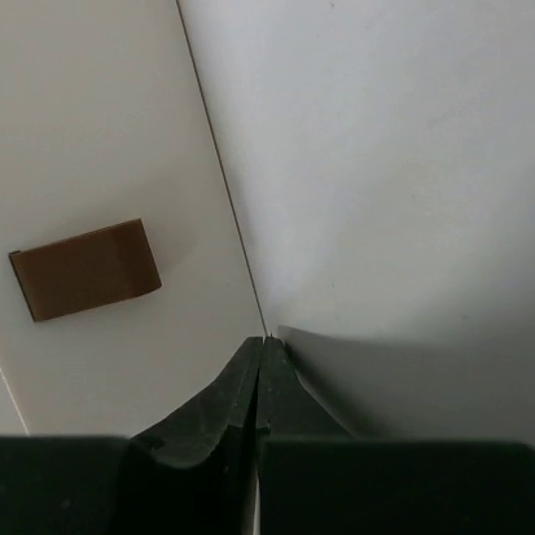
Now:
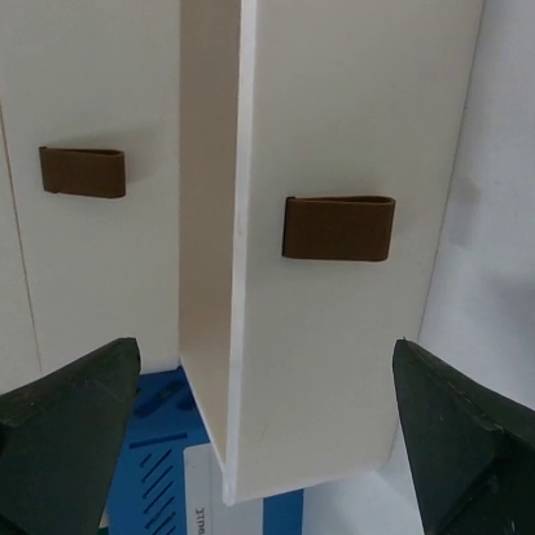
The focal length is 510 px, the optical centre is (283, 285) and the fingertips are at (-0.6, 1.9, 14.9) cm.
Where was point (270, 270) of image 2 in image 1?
[29, 342]
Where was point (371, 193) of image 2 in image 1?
[118, 222]
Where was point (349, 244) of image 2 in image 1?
[104, 285]
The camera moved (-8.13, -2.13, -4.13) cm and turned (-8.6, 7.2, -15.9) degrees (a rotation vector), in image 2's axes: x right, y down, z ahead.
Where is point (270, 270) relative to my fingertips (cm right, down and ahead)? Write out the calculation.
Same point in image 1: (29, 342)
Lens distortion: small
With the camera's turn undone = (29, 342) rotated by (8.6, -7.2, 15.9) degrees = (-53, 181)
Parallax in x = -53 - 270 = -323 px
Pixels from centre = -53 - 283 = -336 px
Depth = (focal length * move right - pixels from centre * move ahead) / parallax = (510 * (-8.13) - (-336) * (-4.13)) / (-323) = (-4146.3 - 1387.68) / (-323) = -5533.98 / (-323) = 17.1 cm
Right of the camera = (x - centre x) * depth / focal length = (270 - 283) * 17.1 / 510 = -0.4 cm
Down from the camera = (y - centre y) * depth / focal length = (270 - 285) * 17.1 / 510 = -0.5 cm
Offset = (right, down, depth) - fingertips = (-0.4, -0.5, 17.1) - (-0.6, 1.9, 14.9) = (0.2, -2.4, 2.2) cm
If I closed now, would that point be between the fingertips? no
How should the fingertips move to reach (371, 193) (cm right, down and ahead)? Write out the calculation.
Same point in image 1: (118, 222)
Lens distortion: small
With the camera's turn undone = (118, 222) rotated by (8.6, -7.2, 15.9) degrees = (74, 81)
Parallax in x = 74 - 371 = -297 px
Pixels from centre = 74 - 283 = -209 px
Depth = (focal length * move right - pixels from centre * move ahead) / parallax = (510 * (-8.13) - (-209) * (-4.13)) / (-297) = (-4146.3 - 863.17) / (-297) = -5009.47 / (-297) = 16.9 cm
Right of the camera = (x - centre x) * depth / focal length = (371 - 283) * 16.9 / 510 = 2.9 cm
Down from the camera = (y - centre y) * depth / focal length = (193 - 285) * 16.9 / 510 = -3.0 cm
Offset = (right, down, depth) - fingertips = (2.9, -3.0, 16.9) - (-0.6, 1.9, 14.9) = (3.5, -4.9, 2.0) cm
If I closed now, would that point be between the fingertips? no
